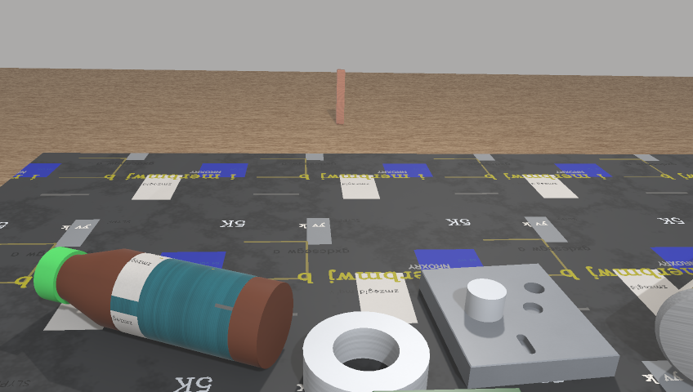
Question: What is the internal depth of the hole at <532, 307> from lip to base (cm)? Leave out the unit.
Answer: 0.3

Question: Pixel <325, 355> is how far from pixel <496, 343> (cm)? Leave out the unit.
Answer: 8.8

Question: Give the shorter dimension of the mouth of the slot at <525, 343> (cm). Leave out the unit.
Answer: 0.5

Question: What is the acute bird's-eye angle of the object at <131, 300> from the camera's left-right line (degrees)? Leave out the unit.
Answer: 19

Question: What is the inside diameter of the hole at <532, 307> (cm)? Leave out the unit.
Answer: 1.1

